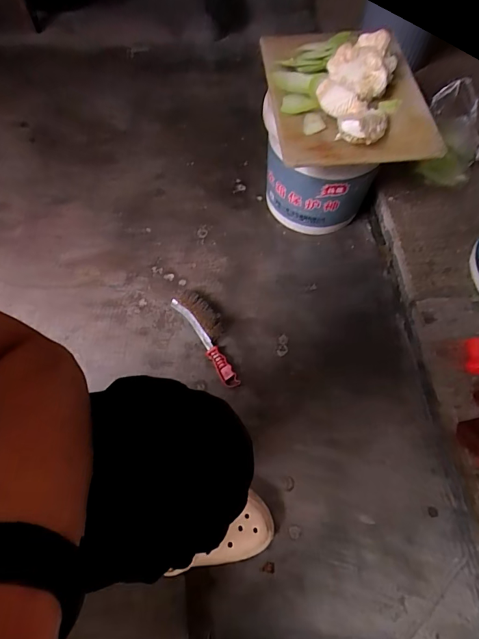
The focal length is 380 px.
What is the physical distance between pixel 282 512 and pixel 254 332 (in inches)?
13.07

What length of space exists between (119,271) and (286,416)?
0.47m

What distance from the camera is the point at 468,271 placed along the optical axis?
0.75 meters

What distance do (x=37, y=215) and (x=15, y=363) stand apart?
831 millimetres

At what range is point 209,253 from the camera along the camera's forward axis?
871mm

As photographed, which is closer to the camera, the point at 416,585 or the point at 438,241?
the point at 416,585

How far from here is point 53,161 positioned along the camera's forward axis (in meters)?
1.02

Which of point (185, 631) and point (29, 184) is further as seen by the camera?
point (29, 184)

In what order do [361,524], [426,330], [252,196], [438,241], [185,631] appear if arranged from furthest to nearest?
[252,196] > [438,241] > [426,330] > [361,524] > [185,631]

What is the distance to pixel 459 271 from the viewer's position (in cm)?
75.3

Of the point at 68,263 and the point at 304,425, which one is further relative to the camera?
the point at 68,263

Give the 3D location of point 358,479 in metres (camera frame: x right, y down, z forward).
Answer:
(0.208, 0.281, 0.667)

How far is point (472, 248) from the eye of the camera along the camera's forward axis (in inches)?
31.23

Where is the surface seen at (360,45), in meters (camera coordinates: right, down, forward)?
(0.214, -0.486, 0.676)

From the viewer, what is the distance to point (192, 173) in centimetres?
98.9

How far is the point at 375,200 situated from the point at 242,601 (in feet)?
2.76

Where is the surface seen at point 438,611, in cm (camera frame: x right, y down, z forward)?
(30.4, 44.7, 58.2)

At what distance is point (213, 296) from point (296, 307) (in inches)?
7.11

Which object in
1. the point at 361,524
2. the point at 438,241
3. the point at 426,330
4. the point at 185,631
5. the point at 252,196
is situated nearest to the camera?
the point at 185,631

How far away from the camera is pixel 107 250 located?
886mm

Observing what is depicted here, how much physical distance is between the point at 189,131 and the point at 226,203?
0.30 metres

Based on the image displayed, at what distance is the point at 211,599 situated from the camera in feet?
1.91

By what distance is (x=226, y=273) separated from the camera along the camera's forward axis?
0.86 m
